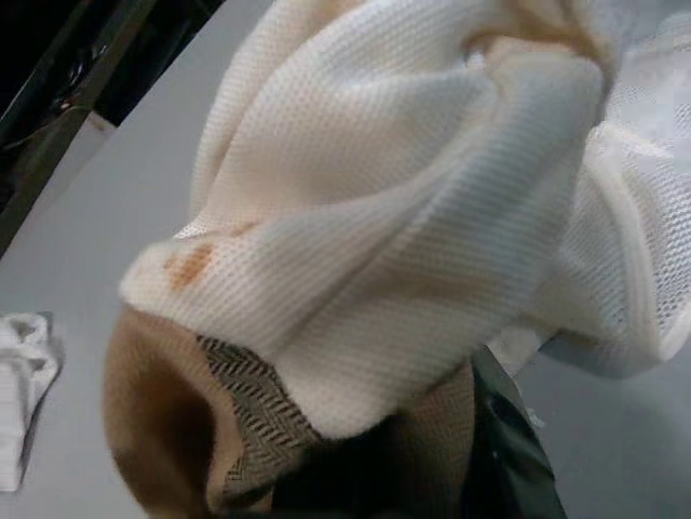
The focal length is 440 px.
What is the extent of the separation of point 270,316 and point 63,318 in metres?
0.527

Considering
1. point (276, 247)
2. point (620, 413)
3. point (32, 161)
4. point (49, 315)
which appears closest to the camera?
point (276, 247)

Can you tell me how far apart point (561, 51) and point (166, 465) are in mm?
81

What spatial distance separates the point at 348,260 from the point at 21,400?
48.6cm

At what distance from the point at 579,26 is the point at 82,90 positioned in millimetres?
1362

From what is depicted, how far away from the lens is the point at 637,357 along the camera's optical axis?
0.622 ft

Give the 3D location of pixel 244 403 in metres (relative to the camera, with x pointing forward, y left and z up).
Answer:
(0.055, 0.013, -0.018)

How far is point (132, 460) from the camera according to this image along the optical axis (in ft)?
0.214

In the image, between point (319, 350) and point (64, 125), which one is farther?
point (64, 125)

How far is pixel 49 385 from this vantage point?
428mm

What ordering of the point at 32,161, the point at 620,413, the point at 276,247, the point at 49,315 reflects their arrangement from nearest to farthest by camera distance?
the point at 276,247, the point at 620,413, the point at 49,315, the point at 32,161

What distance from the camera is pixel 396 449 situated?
0.188ft

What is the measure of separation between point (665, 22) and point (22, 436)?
1.882 ft

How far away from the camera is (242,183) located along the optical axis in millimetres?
60

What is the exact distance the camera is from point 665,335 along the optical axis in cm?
18.8

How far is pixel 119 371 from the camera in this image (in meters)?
0.062

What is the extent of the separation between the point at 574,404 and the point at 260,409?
18.3 cm

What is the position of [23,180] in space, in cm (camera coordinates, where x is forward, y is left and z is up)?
(106.9, 79.3, 19.7)

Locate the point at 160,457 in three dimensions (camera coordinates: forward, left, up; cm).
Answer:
(6.5, 2.8, -2.9)

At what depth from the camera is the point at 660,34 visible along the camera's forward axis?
0.810 ft

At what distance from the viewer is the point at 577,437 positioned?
18.9 cm

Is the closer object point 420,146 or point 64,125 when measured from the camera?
point 420,146

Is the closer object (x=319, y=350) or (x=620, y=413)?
(x=319, y=350)
